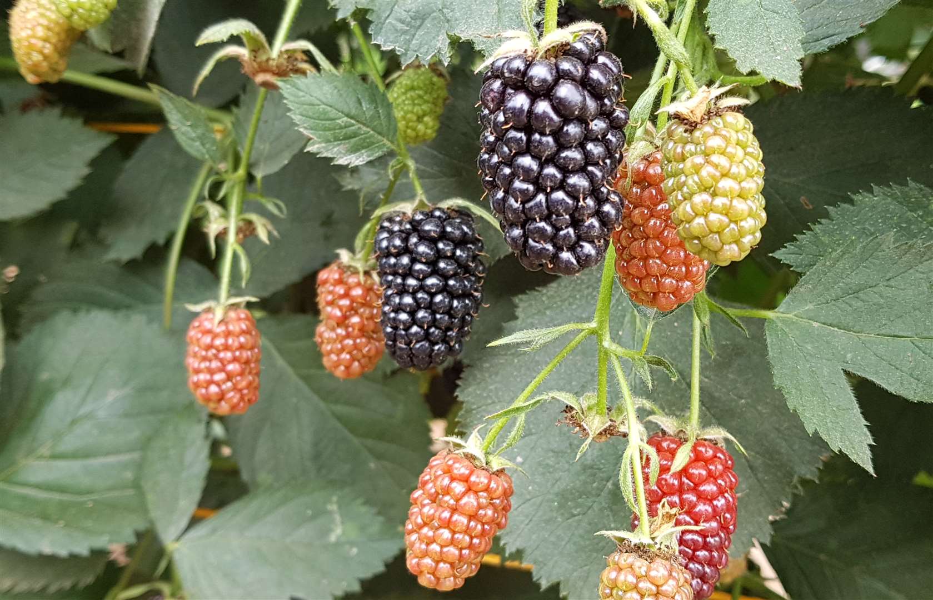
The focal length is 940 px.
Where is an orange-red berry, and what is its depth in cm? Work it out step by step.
Pixel: (653, 244)
Opposite edges: (636, 163), (668, 310)
Span in pixels = sqrt((668 - 636)**2 + (310 - 163)**2) = 150 px
Physical span ~ 2.4 cm
Distance = focal length * physical span / span in pixels = 940 * 2.4 / 150 = 15.0 cm
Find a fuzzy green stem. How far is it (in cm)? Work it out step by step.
Pixel: (634, 444)
Opposite edges: (615, 356), (648, 535)
Span in pixels = sqrt((648 - 615)**2 + (535 - 356)**2) = 182 px
Physical span ~ 3.0 cm
Distance = focal length * physical span / span in pixels = 940 * 3.0 / 182 = 15.5 cm
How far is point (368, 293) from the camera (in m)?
0.208
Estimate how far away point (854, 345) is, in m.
0.174
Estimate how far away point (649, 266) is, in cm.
14.6
